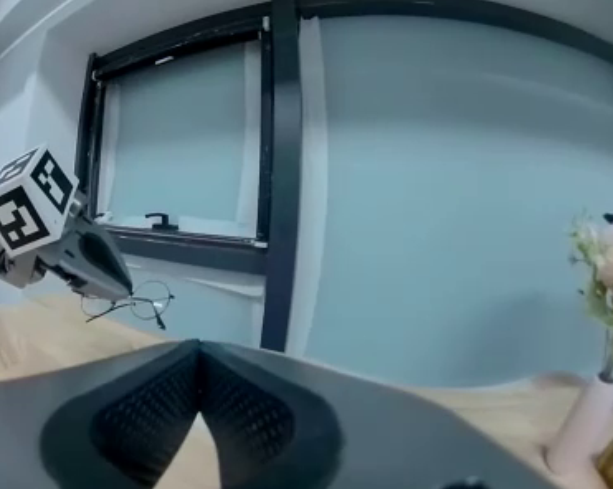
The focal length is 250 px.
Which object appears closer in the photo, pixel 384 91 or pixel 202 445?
pixel 202 445

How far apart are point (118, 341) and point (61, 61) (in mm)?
1168

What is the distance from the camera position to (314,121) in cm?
76.7

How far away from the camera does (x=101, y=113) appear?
758 mm

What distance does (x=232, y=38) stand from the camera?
0.684 m

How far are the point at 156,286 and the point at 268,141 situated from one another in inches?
27.24

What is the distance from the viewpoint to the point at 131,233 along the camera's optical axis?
0.794 m

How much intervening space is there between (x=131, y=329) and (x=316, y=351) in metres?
0.592

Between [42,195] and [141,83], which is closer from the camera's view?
[42,195]

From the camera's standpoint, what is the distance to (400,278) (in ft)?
2.631

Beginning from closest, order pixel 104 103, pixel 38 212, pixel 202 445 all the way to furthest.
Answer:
pixel 38 212, pixel 202 445, pixel 104 103

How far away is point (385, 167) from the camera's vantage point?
0.774 metres

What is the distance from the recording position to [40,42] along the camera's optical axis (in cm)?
42.5

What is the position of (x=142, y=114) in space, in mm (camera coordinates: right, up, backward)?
(-643, 551, -795)

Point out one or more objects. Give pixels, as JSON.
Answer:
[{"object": "glasses", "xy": [137, 296]}]

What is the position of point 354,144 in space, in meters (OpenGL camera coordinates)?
(0.160, 0.303, -0.772)

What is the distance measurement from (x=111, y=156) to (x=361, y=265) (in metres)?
1.098

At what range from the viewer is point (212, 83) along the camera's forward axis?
768 millimetres
